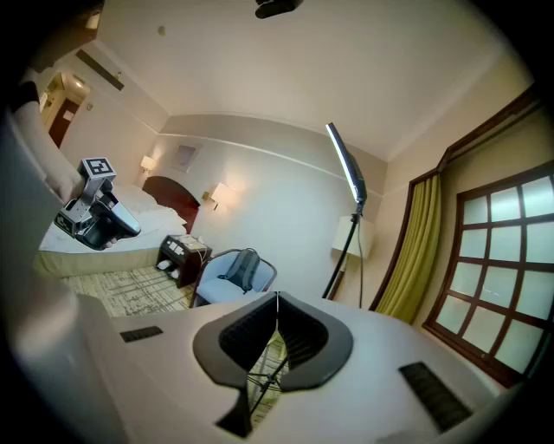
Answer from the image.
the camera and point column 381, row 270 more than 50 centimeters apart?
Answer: yes
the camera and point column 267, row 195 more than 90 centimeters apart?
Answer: yes
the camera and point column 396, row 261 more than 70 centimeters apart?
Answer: yes
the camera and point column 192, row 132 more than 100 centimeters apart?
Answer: yes
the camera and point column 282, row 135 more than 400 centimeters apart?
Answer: no
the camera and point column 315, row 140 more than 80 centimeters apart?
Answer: yes
